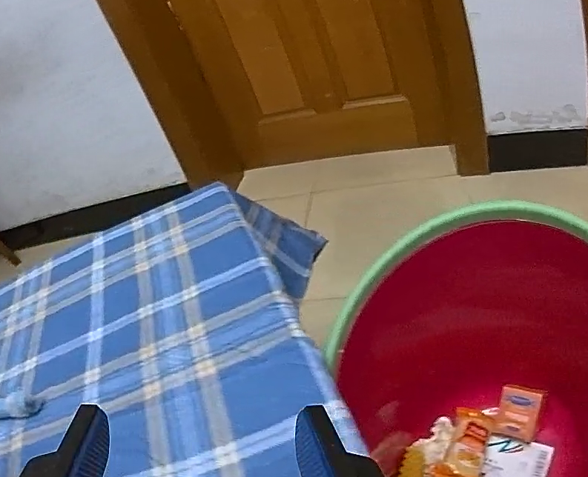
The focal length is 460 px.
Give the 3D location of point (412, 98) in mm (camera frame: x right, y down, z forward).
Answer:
(402, -462, 1438)

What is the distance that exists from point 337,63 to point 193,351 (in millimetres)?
1319

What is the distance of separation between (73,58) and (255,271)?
1295 mm

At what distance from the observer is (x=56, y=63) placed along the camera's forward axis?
50.81 inches

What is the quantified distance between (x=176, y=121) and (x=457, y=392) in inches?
47.85

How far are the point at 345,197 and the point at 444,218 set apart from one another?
109.3 centimetres

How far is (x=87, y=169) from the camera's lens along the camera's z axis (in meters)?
1.564

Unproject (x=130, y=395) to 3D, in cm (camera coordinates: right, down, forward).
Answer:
(-10.5, 10.2, 27.1)

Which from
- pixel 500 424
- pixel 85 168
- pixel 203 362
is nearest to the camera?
pixel 203 362

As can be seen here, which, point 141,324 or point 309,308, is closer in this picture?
point 141,324

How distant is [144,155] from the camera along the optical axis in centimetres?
149.7

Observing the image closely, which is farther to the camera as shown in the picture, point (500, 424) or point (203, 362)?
point (500, 424)

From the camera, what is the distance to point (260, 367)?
26.5 centimetres

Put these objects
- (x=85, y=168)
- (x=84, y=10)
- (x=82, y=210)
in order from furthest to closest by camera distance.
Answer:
1. (x=82, y=210)
2. (x=85, y=168)
3. (x=84, y=10)

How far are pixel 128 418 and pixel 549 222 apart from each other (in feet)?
1.052

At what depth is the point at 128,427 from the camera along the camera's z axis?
9.79 inches

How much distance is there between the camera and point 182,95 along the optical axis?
4.548 ft

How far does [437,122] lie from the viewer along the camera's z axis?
1.468 meters

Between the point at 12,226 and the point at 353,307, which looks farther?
the point at 12,226

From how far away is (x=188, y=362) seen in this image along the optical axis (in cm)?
28.3

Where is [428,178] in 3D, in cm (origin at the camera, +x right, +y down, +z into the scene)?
(42.4, -19.3, 138.5)

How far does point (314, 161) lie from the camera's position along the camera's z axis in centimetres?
166.3

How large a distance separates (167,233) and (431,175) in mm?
1134
